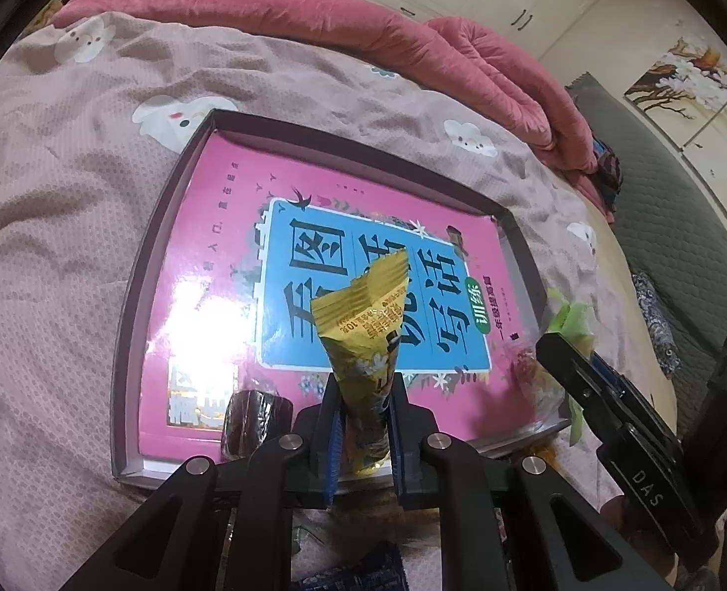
Check whether the camera can see a small dark wrapped snack. (Y/N)
Y
Can you measure the spot at x=281, y=137 to the spot at x=363, y=485, in cm? Digits only.
23.1
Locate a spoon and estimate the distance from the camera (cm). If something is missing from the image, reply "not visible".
not visible
Could you figure out which of the spot at x=578, y=247 and the pink book @ x=216, y=223 is farther away? If something is missing from the image, reply "not visible".
spot at x=578, y=247
What distance separates the yellow snack packet @ x=367, y=332 from the camera, in cm? Digits only. If something is missing from the image, reply "not visible".
7.8
